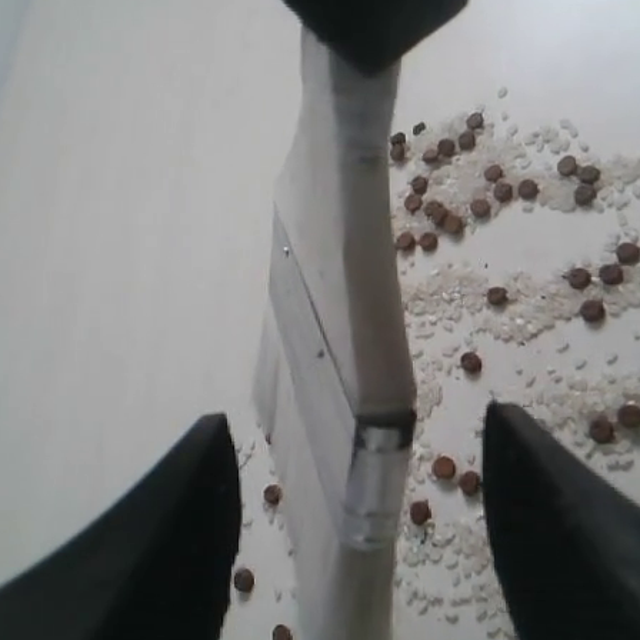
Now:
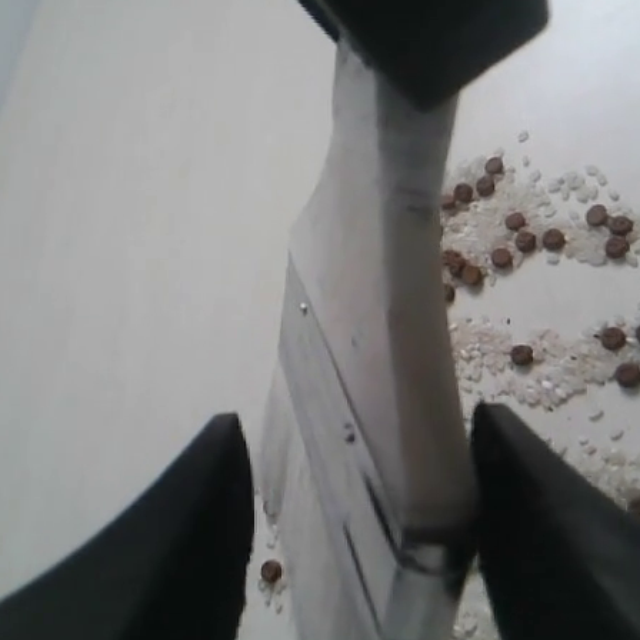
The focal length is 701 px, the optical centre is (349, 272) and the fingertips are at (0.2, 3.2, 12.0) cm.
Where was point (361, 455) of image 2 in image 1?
[328, 367]
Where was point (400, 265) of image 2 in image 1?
[356, 206]
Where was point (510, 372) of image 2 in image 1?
[487, 311]
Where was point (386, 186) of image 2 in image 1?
[341, 142]
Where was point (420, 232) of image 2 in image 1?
[370, 178]
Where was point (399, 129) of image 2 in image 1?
[349, 93]
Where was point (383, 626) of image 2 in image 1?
[346, 501]
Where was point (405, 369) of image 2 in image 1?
[361, 292]
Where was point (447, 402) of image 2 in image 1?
[389, 313]
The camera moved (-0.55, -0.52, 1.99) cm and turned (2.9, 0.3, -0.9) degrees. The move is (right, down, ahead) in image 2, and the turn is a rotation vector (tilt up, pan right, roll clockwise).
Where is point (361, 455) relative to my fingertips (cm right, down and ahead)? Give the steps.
In image 1: (328, 367)
Lens distortion: small
With the camera's turn undone = (328, 367) rotated by (-2.9, -0.3, 0.9) degrees = (322, 403)
Parallax in y = 403 - 455 = -52 px
Pixels from centre = 403 - 272 = 131 px
Depth = (focal length * move down - pixels from centre * move ahead) / parallax = (701 * (-0.52) - 131 * 1.99) / (-52) = (-364.52 - 260.69) / (-52) = -625.21 / (-52) = 12.0 cm
Right of the camera = (x - centre x) * depth / focal length = (361 - 349) * 12.0 / 701 = 0.2 cm
Down from the camera = (y - centre y) * depth / focal length = (455 - 272) * 12.0 / 701 = 3.1 cm
Offset = (right, down, depth) - fingertips = (0.2, 3.1, 12.0) - (0.2, 3.2, 12.0) = (0.0, -0.1, 0.0) cm
Between the fingers? yes
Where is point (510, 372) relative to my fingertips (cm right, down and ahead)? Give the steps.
In image 1: (487, 311)
Lens distortion: small
With the camera's turn undone = (487, 311) rotated by (-2.9, -0.3, 0.9) degrees = (483, 349)
Parallax in x = 483 - 510 = -27 px
Pixels from centre = 483 - 349 = 134 px
Depth = (focal length * move right - pixels from centre * move ahead) / parallax = (701 * (-0.55) - 134 * 1.99) / (-27) = (-385.55 - 266.66) / (-27) = -652.21 / (-27) = 24.2 cm
Right of the camera = (x - centre x) * depth / focal length = (510 - 349) * 24.2 / 701 = 5.6 cm
Down from the camera = (y - centre y) * depth / focal length = (372 - 272) * 24.2 / 701 = 3.5 cm
Offset = (right, down, depth) - fingertips = (5.6, 3.5, 24.2) - (0.2, 3.2, 12.0) = (5.4, 0.3, 12.2) cm
Between the fingers? no
